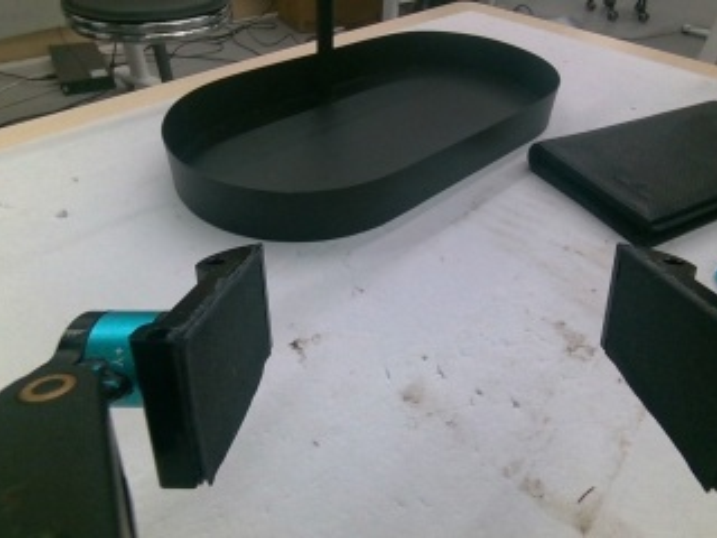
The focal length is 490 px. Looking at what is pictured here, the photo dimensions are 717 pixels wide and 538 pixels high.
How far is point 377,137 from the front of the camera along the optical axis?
0.33 metres

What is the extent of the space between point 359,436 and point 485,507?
0.05 meters

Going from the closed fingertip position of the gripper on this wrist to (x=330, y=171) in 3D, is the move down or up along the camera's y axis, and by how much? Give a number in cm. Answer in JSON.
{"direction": "up", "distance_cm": 6.4}

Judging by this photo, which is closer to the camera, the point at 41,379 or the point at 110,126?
the point at 41,379

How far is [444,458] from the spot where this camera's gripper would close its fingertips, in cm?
7.4

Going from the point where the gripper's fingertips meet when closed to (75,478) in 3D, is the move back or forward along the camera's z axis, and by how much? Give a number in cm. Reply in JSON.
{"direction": "back", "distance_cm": 6.1}

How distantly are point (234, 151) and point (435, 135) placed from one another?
0.443ft

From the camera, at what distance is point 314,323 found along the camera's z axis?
0.663ft

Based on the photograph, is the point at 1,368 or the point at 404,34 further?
the point at 404,34

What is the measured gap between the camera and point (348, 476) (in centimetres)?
15.4

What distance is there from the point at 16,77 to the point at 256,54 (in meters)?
0.89

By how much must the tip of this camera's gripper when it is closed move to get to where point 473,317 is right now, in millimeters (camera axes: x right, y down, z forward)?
(31, 15, 95)

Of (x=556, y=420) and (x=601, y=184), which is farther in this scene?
(x=601, y=184)

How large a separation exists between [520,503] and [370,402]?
5.9cm

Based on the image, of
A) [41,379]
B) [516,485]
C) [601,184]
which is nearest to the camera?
[41,379]

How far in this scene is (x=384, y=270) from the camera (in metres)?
0.23

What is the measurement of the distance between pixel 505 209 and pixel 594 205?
0.164ft

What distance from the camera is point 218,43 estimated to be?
221.9 cm

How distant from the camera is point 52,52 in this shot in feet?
6.43

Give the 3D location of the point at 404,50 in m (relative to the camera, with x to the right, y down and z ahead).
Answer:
(0.040, -0.188, 0.413)

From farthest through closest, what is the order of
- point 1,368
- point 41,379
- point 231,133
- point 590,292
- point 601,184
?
point 231,133 > point 601,184 > point 590,292 > point 1,368 > point 41,379

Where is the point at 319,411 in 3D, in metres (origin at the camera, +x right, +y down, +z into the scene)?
(-0.013, 0.050, 0.172)

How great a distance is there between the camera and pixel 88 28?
0.94 meters

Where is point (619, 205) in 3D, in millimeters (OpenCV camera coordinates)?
(138, -34, 247)

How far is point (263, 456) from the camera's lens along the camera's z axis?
15.9 centimetres

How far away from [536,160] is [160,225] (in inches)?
8.60

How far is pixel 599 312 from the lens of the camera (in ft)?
0.69
